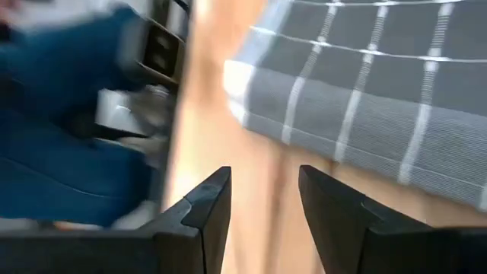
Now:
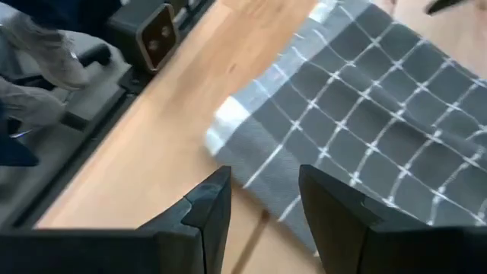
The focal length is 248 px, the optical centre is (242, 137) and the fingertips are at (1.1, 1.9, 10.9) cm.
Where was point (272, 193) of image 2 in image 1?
[314, 138]
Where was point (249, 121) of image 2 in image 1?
[259, 74]
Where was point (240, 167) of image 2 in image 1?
[272, 124]
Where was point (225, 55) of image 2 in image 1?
[226, 22]
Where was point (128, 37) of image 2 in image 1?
[136, 70]
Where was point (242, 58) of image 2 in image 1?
[239, 15]
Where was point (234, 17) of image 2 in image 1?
out of view
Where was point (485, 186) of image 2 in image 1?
out of view
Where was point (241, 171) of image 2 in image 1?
[274, 129]
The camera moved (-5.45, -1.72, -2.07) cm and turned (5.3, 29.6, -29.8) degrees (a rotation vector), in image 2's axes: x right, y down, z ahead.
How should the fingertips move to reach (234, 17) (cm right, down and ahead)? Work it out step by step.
Match in image 1: out of view, so can't triangulate
Estimated depth ≈ 25.8 cm
Right of the camera = (x - centre x) × depth / focal length = (234 - 242) × 25.8 / 248 = -0.8 cm
Down from the camera = (y - centre y) × depth / focal length = (17 - 137) × 25.8 / 248 = -12.5 cm
From the fingertips = (right, down, depth) - fingertips = (-0.8, -12.5, 25.8) - (1.1, 1.9, 10.9) = (-1.9, -14.4, 14.9) cm
Between the fingers? no
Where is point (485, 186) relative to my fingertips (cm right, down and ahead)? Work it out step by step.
Match in image 1: out of view, so can't triangulate
Estimated depth ≈ 19.5 cm
Right of the camera ≈ 19.3 cm
Down from the camera ≈ 3.9 cm
From the fingertips = (right, down, depth) - fingertips = (19.3, 3.9, 19.5) - (1.1, 1.9, 10.9) = (18.2, 2.0, 8.6) cm
Between the fingers? no
